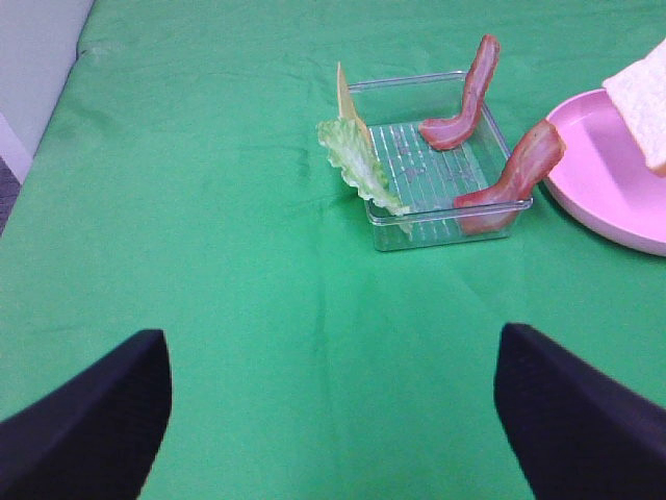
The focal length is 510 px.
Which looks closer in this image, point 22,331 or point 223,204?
point 22,331

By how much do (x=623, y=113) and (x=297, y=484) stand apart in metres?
0.402

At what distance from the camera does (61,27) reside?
66.6cm

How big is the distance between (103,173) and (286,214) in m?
0.202

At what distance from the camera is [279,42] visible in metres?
0.682

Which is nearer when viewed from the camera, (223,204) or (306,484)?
(306,484)

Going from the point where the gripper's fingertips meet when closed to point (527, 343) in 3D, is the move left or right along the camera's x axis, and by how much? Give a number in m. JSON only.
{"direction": "right", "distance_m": 0.040}

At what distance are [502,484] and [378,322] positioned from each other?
0.446 feet

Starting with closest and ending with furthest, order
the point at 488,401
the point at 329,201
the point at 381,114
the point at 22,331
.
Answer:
the point at 488,401 < the point at 22,331 < the point at 329,201 < the point at 381,114

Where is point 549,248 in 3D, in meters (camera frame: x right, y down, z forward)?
(0.187, 0.018, 0.442)

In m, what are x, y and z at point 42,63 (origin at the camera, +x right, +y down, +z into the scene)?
(-0.336, -0.191, 0.604)

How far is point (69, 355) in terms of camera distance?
39.7cm

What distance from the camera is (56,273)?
0.449 metres

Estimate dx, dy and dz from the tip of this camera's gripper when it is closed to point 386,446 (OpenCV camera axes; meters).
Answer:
(0.037, 0.114, 0.222)

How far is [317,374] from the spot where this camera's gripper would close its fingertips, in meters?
0.268

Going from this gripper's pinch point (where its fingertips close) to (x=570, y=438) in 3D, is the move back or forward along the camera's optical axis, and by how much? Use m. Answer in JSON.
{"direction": "back", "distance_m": 0.031}

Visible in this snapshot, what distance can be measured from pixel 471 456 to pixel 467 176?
26.1 centimetres

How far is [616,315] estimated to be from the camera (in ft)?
1.306

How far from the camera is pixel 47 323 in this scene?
416 mm

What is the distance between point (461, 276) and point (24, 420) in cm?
38.1

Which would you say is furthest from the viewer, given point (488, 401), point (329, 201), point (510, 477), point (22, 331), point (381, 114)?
point (381, 114)

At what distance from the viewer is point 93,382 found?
0.298ft

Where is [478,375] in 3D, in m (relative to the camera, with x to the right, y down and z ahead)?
(0.106, 0.107, 0.372)

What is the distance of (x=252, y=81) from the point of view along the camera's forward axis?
0.625 meters

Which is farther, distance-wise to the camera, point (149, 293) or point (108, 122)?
point (108, 122)

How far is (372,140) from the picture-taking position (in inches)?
21.38

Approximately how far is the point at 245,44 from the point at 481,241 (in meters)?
0.422
